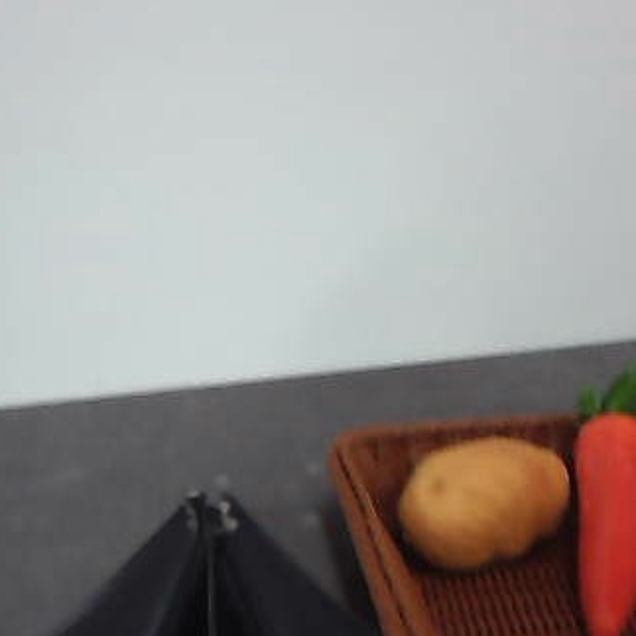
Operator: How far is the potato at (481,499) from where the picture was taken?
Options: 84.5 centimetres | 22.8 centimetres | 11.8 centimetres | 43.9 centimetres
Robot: 43.9 centimetres
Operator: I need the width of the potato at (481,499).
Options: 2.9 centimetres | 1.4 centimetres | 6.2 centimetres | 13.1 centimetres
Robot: 6.2 centimetres
